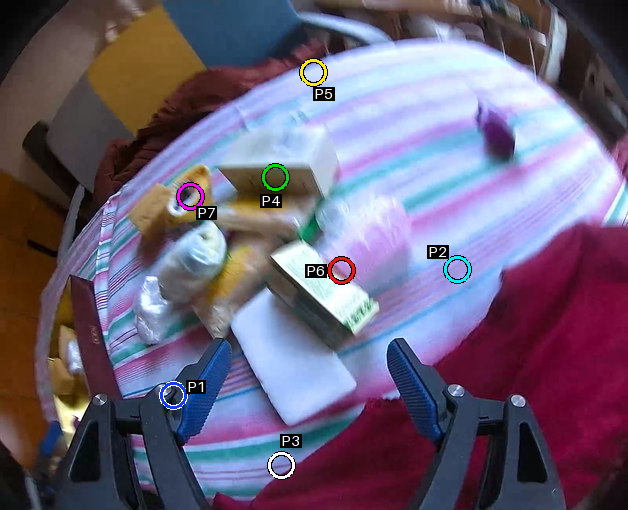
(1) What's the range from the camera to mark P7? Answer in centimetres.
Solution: 19.7 cm.
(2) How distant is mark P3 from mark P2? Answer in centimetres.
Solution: 21.3 cm.
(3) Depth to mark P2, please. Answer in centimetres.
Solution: 16.2 cm.
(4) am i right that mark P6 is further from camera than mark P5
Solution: No.
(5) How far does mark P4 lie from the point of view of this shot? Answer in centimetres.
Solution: 19.3 cm.
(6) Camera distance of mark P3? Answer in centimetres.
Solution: 15.1 cm.
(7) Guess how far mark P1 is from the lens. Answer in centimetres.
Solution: 6.8 cm.
